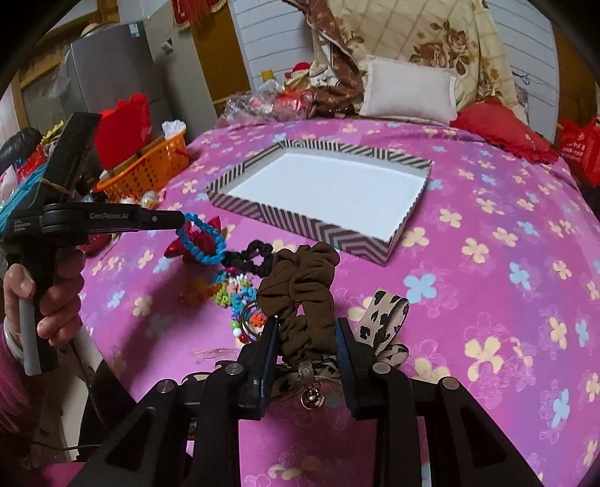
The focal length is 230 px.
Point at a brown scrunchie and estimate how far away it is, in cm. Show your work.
Position in the image: (300, 276)
Opposite edges: (257, 301), (333, 304)
Apparent span = √((333 − 257)² + (304 − 301)²) = 76 px
True span ≈ 4.3 cm
Depth = focal length × true span ÷ apparent span = 230 × 4.3 ÷ 76 = 13.0 cm
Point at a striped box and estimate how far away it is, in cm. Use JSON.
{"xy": [371, 249], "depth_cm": 23.1}
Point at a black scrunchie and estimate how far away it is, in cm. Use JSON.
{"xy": [240, 261], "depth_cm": 26.6}
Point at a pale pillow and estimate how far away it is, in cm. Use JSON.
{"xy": [401, 90], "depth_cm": 67.4}
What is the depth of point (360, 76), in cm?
75.8
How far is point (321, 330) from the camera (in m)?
0.115
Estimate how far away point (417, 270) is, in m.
0.226
